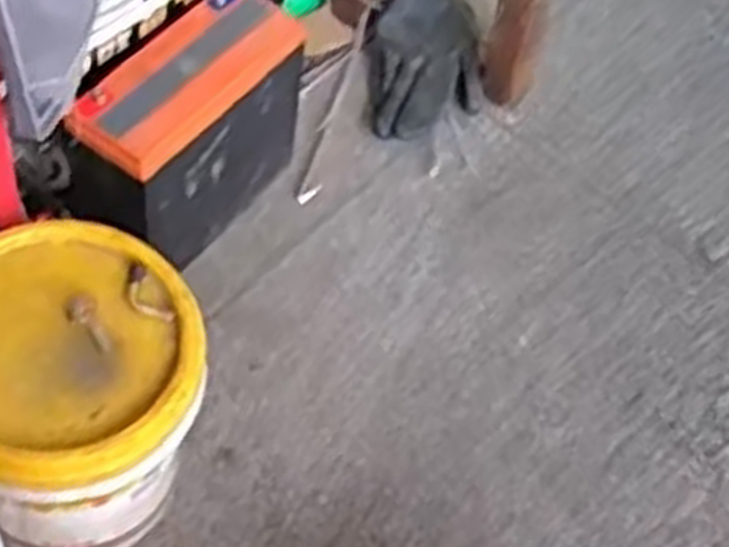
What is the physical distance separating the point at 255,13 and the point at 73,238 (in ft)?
0.807

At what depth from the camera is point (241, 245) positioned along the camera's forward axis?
37.67 inches

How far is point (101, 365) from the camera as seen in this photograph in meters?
0.701

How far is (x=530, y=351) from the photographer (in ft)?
3.088

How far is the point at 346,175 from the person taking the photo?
3.325ft

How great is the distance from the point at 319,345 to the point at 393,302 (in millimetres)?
72

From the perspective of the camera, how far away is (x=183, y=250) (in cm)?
90.4

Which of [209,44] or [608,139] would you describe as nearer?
[209,44]

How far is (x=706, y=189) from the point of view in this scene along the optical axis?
1.065m

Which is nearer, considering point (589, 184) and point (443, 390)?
point (443, 390)

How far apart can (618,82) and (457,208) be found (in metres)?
0.227

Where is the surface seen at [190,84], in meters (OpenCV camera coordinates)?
(-0.122, -0.133, 0.839)

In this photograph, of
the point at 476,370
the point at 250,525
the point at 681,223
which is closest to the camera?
the point at 250,525

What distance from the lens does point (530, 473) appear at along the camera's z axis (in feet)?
2.881

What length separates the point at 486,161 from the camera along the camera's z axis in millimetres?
1048

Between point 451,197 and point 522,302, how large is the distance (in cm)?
11.1

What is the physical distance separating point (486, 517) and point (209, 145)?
0.322 meters

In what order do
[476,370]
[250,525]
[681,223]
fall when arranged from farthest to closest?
1. [681,223]
2. [476,370]
3. [250,525]

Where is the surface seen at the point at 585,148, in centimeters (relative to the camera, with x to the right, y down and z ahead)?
(19.0, -10.9, 108.0)

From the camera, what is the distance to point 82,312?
2.346ft

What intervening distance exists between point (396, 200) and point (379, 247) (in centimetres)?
5.1

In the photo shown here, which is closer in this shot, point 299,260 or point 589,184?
point 299,260

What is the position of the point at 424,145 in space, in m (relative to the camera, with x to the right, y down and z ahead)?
(0.050, -0.109, 1.038)
